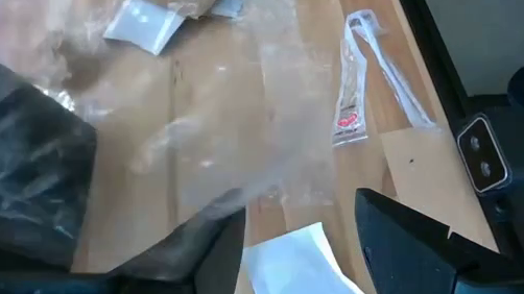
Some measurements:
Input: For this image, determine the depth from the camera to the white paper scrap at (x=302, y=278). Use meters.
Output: Approx. 0.247 m.
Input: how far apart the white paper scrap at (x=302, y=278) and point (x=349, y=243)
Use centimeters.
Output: Approx. 4.3 cm.
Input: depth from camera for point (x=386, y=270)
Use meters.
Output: Approx. 0.083 m.
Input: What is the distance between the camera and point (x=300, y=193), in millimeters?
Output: Approx. 270 mm.
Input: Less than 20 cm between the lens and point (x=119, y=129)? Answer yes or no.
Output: No.
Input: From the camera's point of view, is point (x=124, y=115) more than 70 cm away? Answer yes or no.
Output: No.
